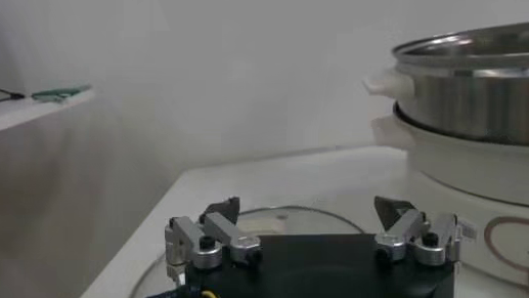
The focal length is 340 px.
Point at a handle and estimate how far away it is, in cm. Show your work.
Pixel: (388, 83)
Edges: (363, 83), (413, 83)
Size in the image = 413 - 363 = 50 px
Actual size ≈ 5.2 cm
Distance from the camera = focal length · actual size / size in the image = 340 · 5.2 / 50 = 35.4 cm
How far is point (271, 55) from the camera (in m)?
0.675
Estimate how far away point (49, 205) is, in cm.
81.2
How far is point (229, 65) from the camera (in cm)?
68.7
